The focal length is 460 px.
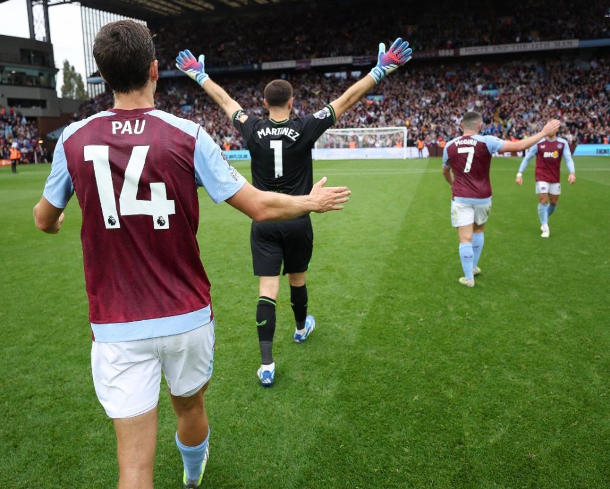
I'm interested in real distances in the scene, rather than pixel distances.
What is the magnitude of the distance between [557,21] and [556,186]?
3959 centimetres

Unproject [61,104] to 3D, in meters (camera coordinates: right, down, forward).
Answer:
(-28.32, -16.26, 53.53)

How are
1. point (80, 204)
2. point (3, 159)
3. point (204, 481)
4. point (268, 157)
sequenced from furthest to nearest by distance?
point (3, 159)
point (268, 157)
point (204, 481)
point (80, 204)

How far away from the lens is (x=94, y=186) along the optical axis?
6.10 ft

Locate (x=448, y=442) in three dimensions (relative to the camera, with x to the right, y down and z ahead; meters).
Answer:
(1.00, 1.37, 3.19)

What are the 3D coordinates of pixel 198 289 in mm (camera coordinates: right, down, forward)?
(-488, 206, 2109)

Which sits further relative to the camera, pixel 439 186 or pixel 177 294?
pixel 439 186

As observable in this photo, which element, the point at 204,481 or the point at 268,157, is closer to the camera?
the point at 204,481

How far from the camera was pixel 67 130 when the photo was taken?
1.90m

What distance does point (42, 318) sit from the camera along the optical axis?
18.4 feet

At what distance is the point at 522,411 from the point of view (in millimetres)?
3520

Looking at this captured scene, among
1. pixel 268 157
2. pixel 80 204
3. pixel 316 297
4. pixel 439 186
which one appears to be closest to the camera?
pixel 80 204

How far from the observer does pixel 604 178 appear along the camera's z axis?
17703 millimetres

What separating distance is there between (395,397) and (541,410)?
109 cm

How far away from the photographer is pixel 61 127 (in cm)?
4788

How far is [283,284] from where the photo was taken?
692cm

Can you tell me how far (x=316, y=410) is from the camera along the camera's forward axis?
360cm

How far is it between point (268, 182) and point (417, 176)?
16.3m

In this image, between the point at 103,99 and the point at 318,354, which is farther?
the point at 103,99

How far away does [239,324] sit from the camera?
532 centimetres

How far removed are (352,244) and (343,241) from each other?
35cm

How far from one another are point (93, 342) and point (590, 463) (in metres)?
3.07

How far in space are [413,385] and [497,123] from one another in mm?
36295
